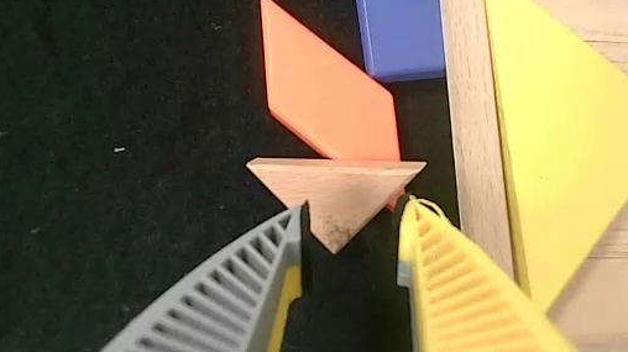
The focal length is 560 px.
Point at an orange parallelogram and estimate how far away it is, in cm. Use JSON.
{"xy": [328, 94], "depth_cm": 15.8}
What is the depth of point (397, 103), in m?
0.163
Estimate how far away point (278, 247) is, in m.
0.116
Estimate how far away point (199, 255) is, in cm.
15.4
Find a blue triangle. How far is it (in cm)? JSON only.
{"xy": [394, 14], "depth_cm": 16.5}
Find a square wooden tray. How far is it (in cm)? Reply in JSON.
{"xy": [462, 94], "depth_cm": 15.7}
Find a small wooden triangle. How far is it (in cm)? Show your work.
Pixel: (336, 187)
Endpoints: (333, 252), (336, 161)
Size in pixels = √((336 − 333)² + (252 − 161)²) = 91 px
Physical size ≈ 2.5 cm
Depth = focal length × physical size / size in pixels = 560 × 2.5 / 91 = 15.4 cm
